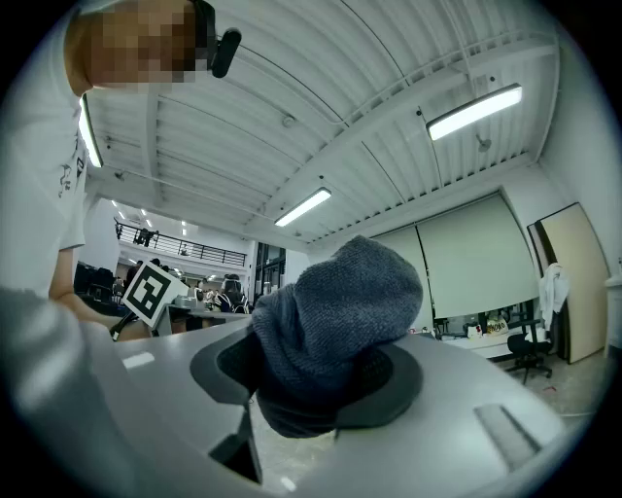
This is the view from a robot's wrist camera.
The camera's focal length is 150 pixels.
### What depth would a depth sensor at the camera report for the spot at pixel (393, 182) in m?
2.08

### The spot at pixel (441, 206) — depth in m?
2.07

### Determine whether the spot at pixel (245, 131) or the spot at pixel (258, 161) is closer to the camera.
spot at pixel (245, 131)

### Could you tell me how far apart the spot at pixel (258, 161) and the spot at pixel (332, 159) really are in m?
0.97

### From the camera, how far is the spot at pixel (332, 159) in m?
1.55

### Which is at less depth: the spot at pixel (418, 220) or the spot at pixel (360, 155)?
spot at pixel (360, 155)

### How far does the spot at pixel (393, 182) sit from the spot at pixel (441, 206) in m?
1.07

